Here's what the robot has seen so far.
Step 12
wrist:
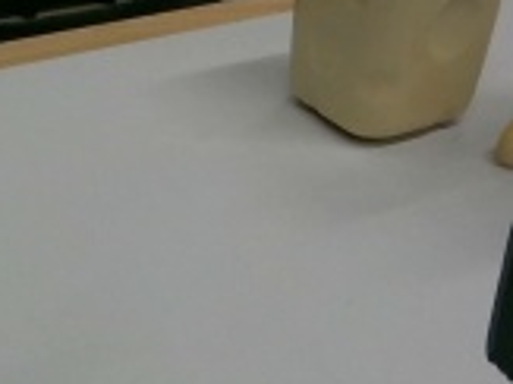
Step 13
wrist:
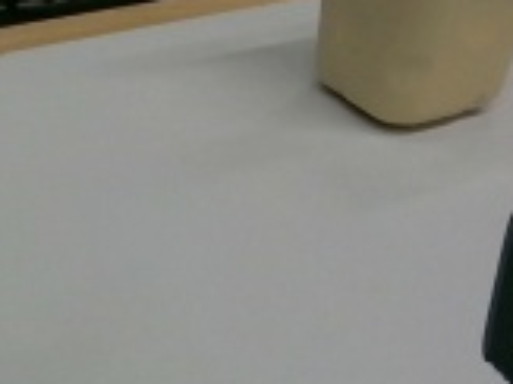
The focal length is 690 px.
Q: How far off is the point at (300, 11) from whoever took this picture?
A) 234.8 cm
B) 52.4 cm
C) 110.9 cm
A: B) 52.4 cm
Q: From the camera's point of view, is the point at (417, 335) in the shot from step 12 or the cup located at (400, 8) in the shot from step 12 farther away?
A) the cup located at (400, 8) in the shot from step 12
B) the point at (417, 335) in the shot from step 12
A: A) the cup located at (400, 8) in the shot from step 12
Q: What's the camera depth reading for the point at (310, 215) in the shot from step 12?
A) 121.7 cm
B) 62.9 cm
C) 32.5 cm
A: C) 32.5 cm
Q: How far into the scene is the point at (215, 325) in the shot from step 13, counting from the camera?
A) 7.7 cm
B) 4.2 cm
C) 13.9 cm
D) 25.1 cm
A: D) 25.1 cm
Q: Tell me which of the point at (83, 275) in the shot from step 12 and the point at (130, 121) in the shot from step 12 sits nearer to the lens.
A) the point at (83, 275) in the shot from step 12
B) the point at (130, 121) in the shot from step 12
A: A) the point at (83, 275) in the shot from step 12
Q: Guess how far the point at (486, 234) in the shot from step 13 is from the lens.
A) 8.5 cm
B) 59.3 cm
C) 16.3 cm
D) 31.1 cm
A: D) 31.1 cm
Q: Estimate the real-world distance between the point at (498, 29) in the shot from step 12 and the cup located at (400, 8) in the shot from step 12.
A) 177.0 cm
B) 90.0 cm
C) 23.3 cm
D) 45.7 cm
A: C) 23.3 cm
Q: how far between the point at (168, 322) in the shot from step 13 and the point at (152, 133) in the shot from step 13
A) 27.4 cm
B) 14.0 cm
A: B) 14.0 cm
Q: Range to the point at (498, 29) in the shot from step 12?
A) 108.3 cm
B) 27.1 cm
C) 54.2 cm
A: C) 54.2 cm
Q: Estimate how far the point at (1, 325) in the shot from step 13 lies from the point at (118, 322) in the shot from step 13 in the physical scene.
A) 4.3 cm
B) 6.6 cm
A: A) 4.3 cm
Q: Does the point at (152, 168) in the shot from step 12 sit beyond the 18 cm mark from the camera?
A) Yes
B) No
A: A) Yes
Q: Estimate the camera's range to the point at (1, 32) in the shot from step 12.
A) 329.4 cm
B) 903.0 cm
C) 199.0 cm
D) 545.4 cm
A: C) 199.0 cm
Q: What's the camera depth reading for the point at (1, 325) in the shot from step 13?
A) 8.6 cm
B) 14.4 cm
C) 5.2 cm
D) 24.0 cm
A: D) 24.0 cm
